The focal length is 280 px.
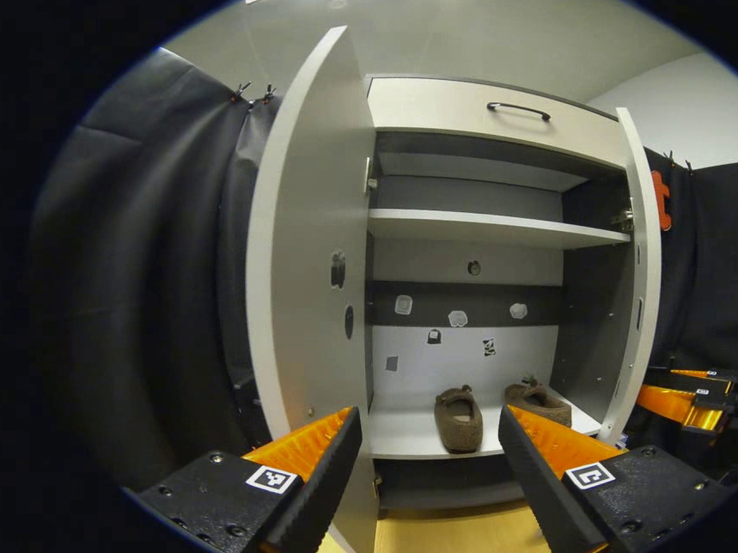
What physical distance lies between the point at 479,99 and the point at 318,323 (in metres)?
0.452

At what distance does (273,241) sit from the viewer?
12.3 cm

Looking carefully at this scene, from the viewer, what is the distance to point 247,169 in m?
0.693

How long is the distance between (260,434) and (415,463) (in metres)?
0.477

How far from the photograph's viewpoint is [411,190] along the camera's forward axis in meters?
0.618

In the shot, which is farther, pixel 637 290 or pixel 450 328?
pixel 450 328

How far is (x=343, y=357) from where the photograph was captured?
250mm

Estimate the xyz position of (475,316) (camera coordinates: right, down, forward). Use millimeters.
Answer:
(251, 108, 609)

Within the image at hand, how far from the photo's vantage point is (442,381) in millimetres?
615

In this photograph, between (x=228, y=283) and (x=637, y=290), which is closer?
(x=637, y=290)

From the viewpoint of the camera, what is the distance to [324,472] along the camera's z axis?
0.260ft

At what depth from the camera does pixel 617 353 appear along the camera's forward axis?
1.082 ft

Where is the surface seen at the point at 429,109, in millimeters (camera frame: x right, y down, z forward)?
(77, -300, 350)

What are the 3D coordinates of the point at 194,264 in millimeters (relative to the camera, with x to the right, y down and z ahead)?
(-445, -41, 590)

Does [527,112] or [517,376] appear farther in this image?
[517,376]

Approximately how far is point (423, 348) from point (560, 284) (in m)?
0.410

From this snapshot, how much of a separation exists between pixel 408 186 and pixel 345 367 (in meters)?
0.512

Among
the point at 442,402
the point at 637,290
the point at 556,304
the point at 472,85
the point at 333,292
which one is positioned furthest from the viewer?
the point at 556,304

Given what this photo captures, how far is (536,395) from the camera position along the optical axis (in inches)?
16.69

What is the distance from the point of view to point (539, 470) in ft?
0.201

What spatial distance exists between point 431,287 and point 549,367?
1.373 ft

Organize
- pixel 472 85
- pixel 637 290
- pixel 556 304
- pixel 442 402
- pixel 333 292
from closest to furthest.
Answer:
1. pixel 333 292
2. pixel 637 290
3. pixel 472 85
4. pixel 442 402
5. pixel 556 304

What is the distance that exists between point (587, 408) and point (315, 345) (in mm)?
590
